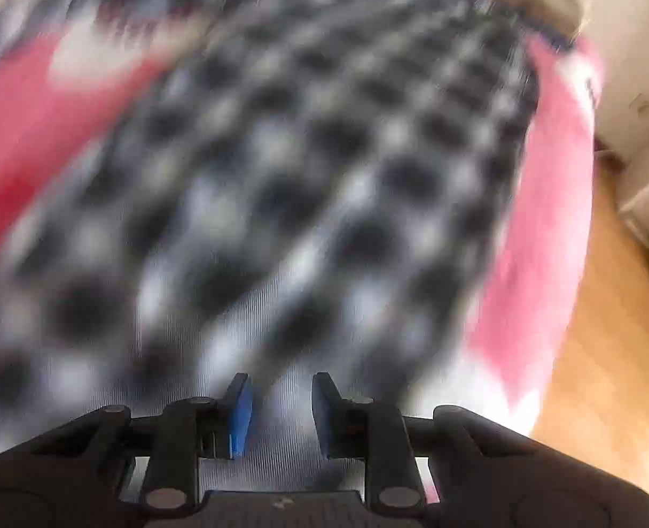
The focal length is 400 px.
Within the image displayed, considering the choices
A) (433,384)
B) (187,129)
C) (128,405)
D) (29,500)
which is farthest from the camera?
(187,129)

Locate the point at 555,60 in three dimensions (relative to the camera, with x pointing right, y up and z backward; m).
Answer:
(0.299, 0.260, -0.398)

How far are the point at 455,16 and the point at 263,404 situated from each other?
48.2 cm

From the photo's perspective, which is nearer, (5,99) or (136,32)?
(5,99)

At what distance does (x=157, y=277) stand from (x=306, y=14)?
318 mm

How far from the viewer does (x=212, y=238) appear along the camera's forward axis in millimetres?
234

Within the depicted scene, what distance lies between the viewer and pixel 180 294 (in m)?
0.215

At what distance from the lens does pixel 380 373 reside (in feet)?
0.713

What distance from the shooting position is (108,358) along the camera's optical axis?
0.629ft

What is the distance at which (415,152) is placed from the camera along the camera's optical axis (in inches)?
11.49

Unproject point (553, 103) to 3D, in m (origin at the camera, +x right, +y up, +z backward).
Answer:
(0.258, 0.180, -0.366)

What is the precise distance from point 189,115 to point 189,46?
0.338 ft

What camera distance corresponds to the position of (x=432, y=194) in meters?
0.277

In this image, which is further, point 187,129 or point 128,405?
point 187,129

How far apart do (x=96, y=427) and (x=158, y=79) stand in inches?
11.70

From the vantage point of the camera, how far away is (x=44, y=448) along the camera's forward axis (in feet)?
0.204

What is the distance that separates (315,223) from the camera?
0.249 metres

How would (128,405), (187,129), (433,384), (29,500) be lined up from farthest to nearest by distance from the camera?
(187,129) > (433,384) > (128,405) > (29,500)

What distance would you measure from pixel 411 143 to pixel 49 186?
0.273m

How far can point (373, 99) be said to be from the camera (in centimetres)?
31.1

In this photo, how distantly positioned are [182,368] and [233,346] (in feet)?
0.100

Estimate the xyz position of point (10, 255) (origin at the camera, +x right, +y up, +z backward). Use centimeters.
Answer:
(-21.0, 0.9, -20.7)

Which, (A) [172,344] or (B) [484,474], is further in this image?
(A) [172,344]
